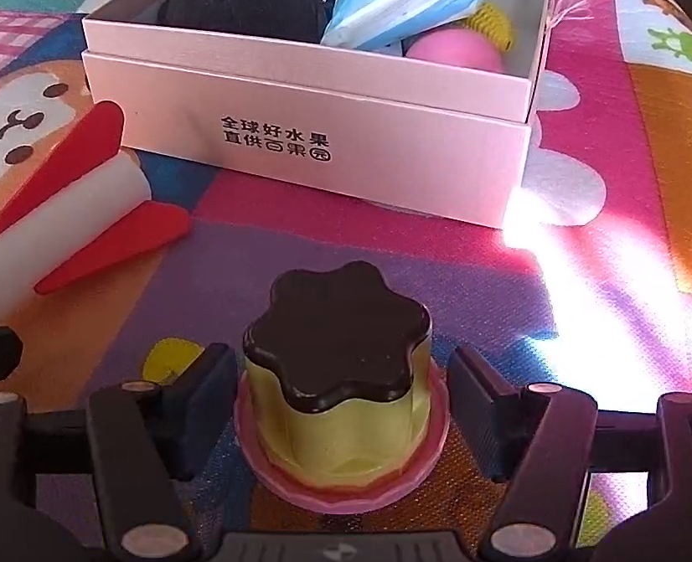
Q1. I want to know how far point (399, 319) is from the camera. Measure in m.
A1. 0.120 metres.

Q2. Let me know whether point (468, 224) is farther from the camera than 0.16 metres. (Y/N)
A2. Y.

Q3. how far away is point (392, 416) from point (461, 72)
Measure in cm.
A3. 13.9 centimetres.

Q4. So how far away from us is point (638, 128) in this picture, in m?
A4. 0.295 metres.

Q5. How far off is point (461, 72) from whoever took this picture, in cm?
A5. 20.7 centimetres.

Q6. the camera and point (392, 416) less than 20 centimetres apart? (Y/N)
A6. Y.

